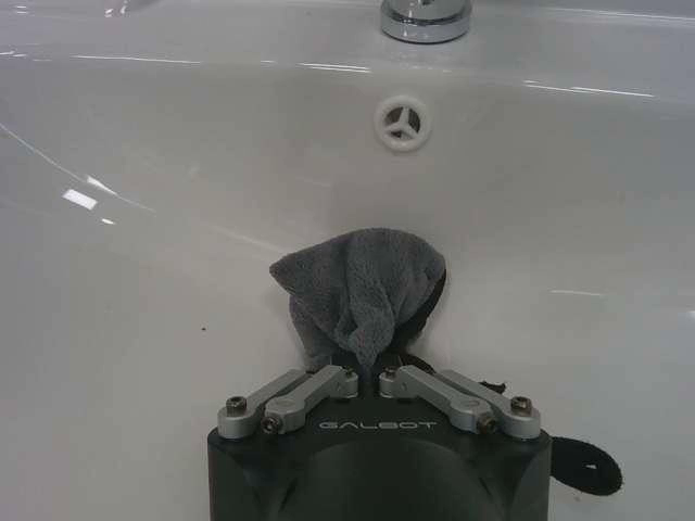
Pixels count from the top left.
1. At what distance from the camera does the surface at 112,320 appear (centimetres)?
Close to 25.2cm.
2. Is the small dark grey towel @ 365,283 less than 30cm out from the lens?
Yes.
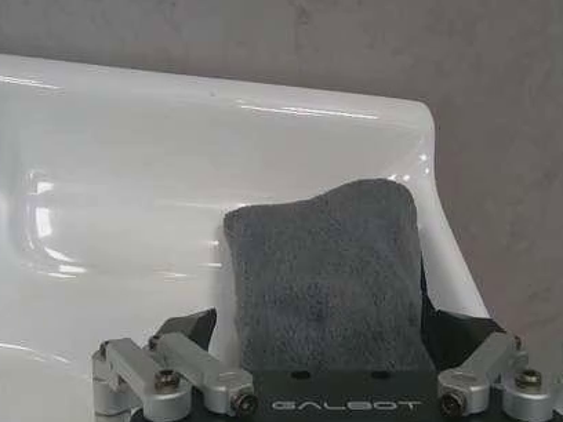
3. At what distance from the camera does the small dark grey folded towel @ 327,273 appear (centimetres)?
Close to 22.0cm.
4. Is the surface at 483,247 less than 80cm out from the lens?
Yes.
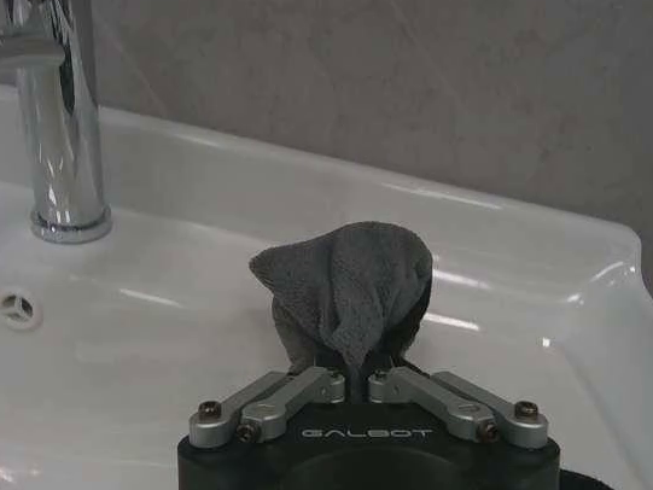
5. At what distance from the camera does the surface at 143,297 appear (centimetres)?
Close to 28.4cm.
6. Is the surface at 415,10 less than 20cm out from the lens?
No.
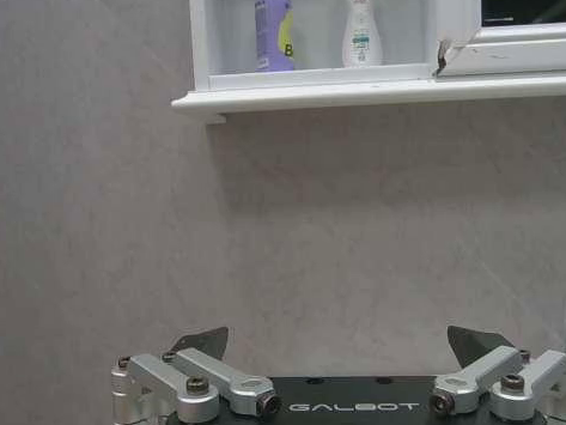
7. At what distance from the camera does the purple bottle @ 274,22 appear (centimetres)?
Close to 56.5cm.
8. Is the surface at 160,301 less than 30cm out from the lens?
No.
